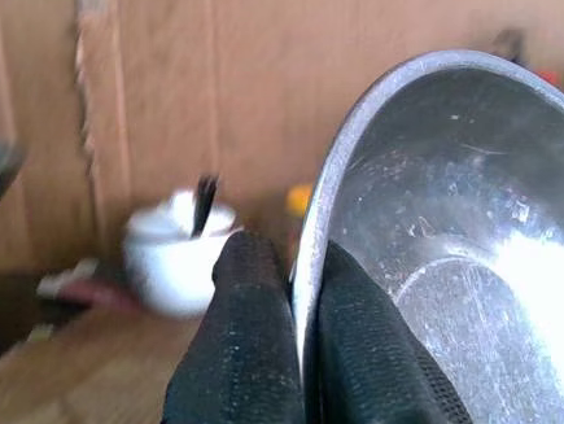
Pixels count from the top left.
The distance between the lens and the plate @ 499,296 is 0.17 m.
The range from the camera to pixel 427,300 is 0.15 m.
The estimated distance from pixel 427,300 to pixel 161,218 is 0.38 m.
The photo places pixel 138,26 at a depth of 0.56 m.
The camera depth at pixel 161,218 is 0.49 m.
The distance from the camera to pixel 82,176 comes out to 0.62 m.
The offset in depth of pixel 555,409 relative to pixel 352,227 is 0.03 m.
